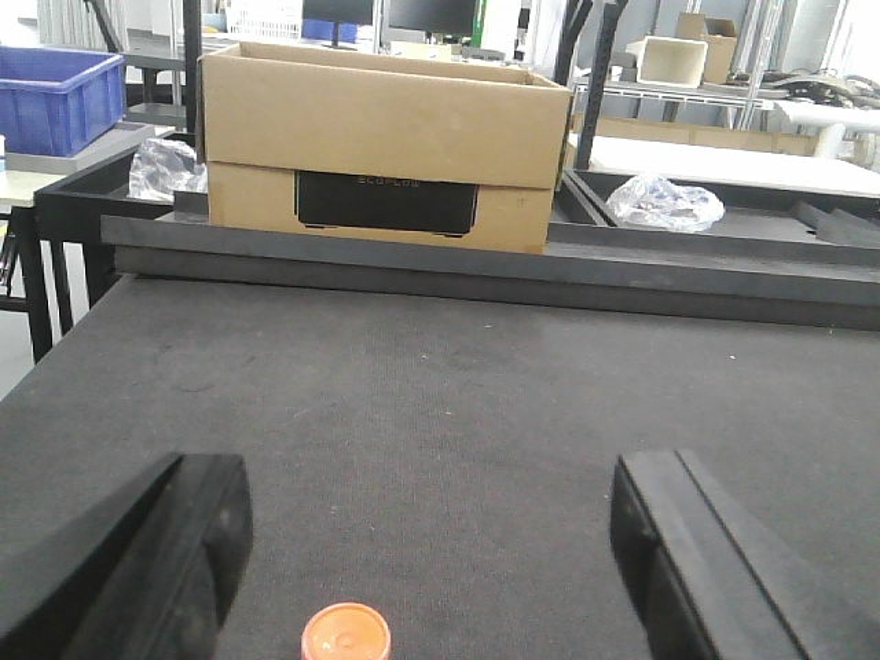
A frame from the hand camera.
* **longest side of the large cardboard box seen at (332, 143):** 45.3 cm
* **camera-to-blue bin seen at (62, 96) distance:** 136.5 cm
